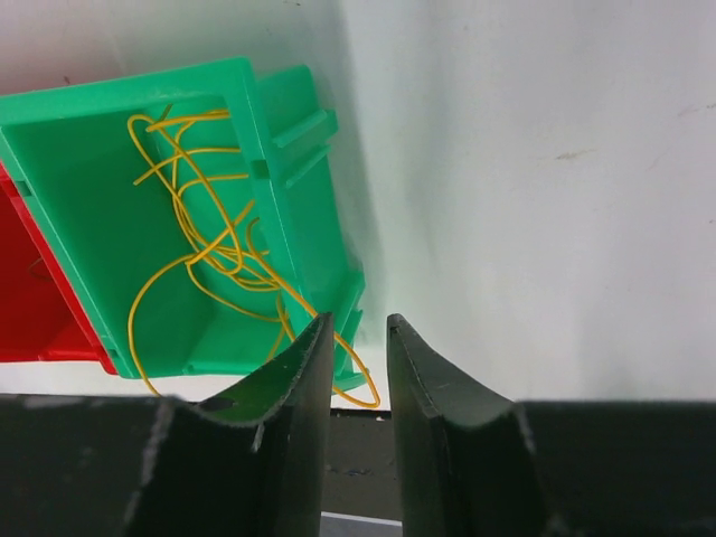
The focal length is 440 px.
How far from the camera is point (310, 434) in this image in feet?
0.262

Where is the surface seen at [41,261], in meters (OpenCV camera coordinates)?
(-0.221, -0.007, 0.297)

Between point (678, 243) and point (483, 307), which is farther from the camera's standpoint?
point (483, 307)

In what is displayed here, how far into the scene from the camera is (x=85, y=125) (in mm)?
199

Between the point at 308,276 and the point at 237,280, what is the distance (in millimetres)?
100

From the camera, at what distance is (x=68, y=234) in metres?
0.192

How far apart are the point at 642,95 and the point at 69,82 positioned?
0.944ft

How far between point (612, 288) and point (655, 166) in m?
0.063

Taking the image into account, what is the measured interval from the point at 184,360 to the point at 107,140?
0.129 m

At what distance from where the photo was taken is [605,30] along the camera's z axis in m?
0.168

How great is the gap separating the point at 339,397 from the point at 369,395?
25mm

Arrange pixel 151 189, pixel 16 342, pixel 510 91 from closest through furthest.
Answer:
pixel 510 91
pixel 151 189
pixel 16 342

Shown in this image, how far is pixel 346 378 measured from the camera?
213 millimetres

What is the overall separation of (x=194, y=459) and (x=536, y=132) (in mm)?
197

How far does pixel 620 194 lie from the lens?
19.7 cm

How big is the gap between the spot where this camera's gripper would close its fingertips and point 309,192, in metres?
0.071

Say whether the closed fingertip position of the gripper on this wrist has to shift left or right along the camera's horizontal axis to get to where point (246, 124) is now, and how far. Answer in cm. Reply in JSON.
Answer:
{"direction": "left", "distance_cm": 3.6}

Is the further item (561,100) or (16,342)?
(16,342)

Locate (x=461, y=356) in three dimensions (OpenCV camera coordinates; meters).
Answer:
(0.060, 0.052, 0.266)

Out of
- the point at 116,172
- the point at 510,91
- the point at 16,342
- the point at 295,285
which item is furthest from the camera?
the point at 16,342

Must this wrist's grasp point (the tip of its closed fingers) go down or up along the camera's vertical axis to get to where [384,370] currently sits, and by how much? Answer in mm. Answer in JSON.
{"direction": "down", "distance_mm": 49}

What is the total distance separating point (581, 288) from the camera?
224 millimetres

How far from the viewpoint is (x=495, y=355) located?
259 millimetres

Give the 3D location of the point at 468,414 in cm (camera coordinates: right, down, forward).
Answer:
(1.6, 2.2, 6.7)

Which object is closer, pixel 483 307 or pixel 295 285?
pixel 295 285

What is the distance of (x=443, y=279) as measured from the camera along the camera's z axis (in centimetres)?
24.3

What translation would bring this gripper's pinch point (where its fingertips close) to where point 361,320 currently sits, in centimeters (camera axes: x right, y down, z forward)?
(0.0, 1.4, 12.3)
